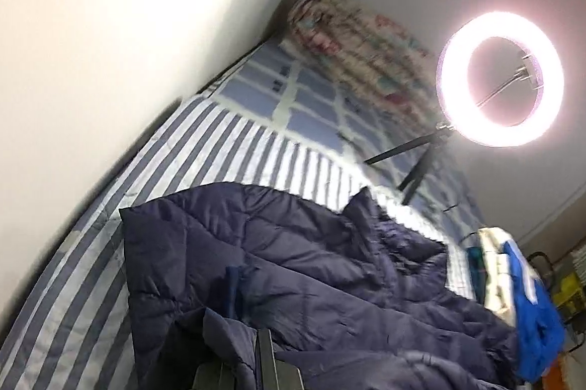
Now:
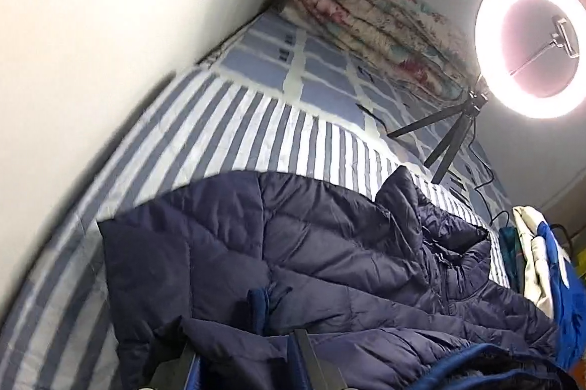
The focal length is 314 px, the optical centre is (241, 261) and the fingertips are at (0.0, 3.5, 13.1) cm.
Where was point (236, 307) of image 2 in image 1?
[219, 279]
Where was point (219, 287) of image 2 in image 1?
[206, 263]
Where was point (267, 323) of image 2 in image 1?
[238, 290]
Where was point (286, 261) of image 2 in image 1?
[259, 252]
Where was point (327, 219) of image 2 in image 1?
[295, 224]
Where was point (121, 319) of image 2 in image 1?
[134, 276]
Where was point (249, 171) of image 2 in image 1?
[236, 183]
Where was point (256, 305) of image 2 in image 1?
[231, 278]
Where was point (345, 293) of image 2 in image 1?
[303, 279]
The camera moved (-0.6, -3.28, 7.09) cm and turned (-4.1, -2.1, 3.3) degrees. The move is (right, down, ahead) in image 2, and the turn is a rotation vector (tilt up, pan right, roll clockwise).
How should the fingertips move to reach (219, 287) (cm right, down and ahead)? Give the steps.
In image 1: (206, 263)
Lens distortion: small
Without the rotation = (206, 263) rotated by (4.1, 2.1, -3.3) degrees = (217, 242)
Disparity in y = 242 - 287 = -45 px
Pixels from centre = 242 - 261 = -19 px
Depth = (focal length · move down - pixels from centre · move ahead) / disparity = (314 · (-3.28) - (-19) · 7.09) / (-45) = (-1029.92 - (-134.71)) / (-45) = -895.21 / (-45) = 19.9 cm
Right of the camera = (x - centre x) · depth / focal length = (219 - 241) · 19.9 / 314 = -1.4 cm
Down from the camera = (y - centre y) · depth / focal length = (287 - 261) · 19.9 / 314 = 1.6 cm
From the fingertips = (right, down, depth) - fingertips = (-1.4, 1.6, 19.9) - (0.0, 3.5, 13.1) = (-1.4, -1.9, 6.8) cm
Between the fingers? no
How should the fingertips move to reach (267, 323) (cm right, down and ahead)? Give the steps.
In image 1: (238, 290)
Lens distortion: small
Without the rotation = (238, 290) rotated by (4.1, 2.1, -3.3) degrees = (251, 267)
Disparity in y = 267 - 323 = -56 px
Pixels from centre = 267 - 261 = 6 px
Depth = (focal length · move down - pixels from centre · move ahead) / disparity = (314 · (-3.28) - 6 · 7.09) / (-56) = (-1029.92 - 42.54) / (-56) = -1072.46 / (-56) = 19.2 cm
Right of the camera = (x - centre x) · depth / focal length = (267 - 241) · 19.2 / 314 = 1.6 cm
Down from the camera = (y - centre y) · depth / focal length = (323 - 261) · 19.2 / 314 = 3.8 cm
From the fingertips = (right, down, depth) - fingertips = (1.6, 3.8, 19.2) - (0.0, 3.5, 13.1) = (1.6, 0.3, 6.1) cm
Between the fingers? no
